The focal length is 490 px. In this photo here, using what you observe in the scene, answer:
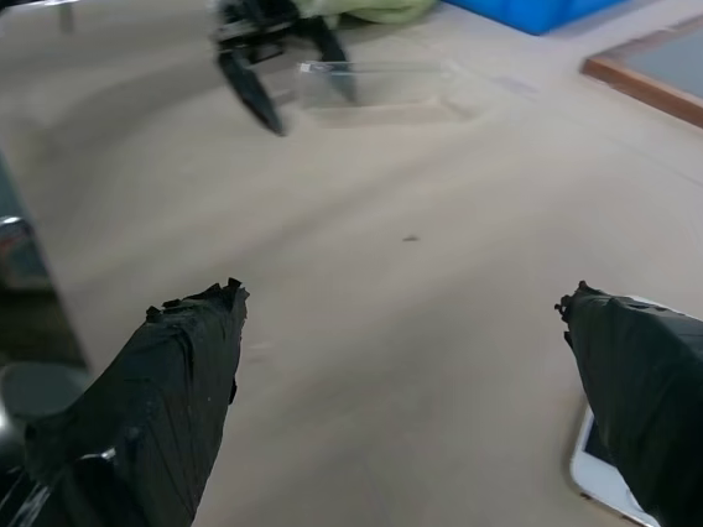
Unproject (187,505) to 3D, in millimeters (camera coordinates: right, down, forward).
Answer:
(-24, 36, 72)

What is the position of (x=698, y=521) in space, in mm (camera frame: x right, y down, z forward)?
(45, 34, 62)

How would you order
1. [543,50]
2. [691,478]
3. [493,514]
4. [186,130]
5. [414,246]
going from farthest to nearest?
[543,50] > [186,130] > [414,246] > [493,514] > [691,478]

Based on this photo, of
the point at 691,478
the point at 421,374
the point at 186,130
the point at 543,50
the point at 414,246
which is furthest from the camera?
the point at 543,50

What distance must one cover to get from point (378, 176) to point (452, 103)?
0.382 feet

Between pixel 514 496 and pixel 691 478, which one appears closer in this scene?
pixel 691 478

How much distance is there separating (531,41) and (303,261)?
36.9 centimetres

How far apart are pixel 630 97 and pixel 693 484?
0.423m

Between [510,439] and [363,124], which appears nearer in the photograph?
[510,439]

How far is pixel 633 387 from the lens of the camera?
76 mm

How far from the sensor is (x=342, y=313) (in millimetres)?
248

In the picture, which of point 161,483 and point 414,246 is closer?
point 161,483

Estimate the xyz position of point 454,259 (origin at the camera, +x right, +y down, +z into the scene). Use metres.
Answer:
(0.058, -0.002, 0.273)

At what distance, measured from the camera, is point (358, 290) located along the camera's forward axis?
0.848 feet

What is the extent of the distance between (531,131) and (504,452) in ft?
0.841

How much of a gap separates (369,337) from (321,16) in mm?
322

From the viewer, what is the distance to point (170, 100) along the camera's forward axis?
0.398 metres

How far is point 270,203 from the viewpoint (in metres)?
0.310

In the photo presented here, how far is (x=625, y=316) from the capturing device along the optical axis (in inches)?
3.14

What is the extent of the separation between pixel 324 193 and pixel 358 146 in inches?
2.26

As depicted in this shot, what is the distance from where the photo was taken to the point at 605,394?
0.084m

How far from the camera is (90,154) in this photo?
0.351 meters

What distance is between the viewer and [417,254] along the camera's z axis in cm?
27.6
